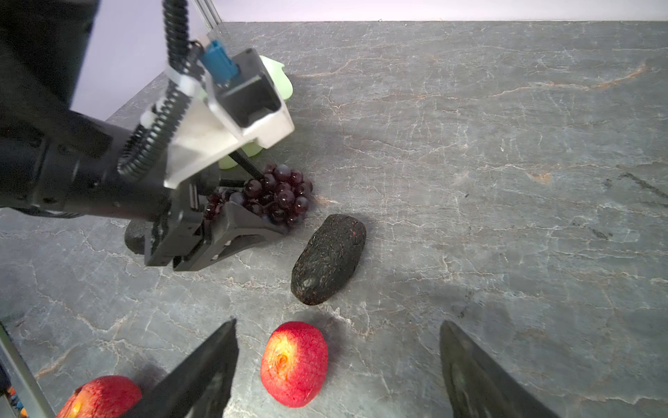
Along the gripper's pointing direction, the dark purple grapes lies ahead of the fingertips by 16.3 centimetres.
Along the gripper's pointing direction, the red apple lies ahead of the fingertips by 3.8 centimetres.
You point straight at the red apple after moving 2.9 centimetres to the left and 8.2 centimetres down.
The arm's lateral step to align the jaws with the dark purple grapes is 5.9 centimetres to the left.
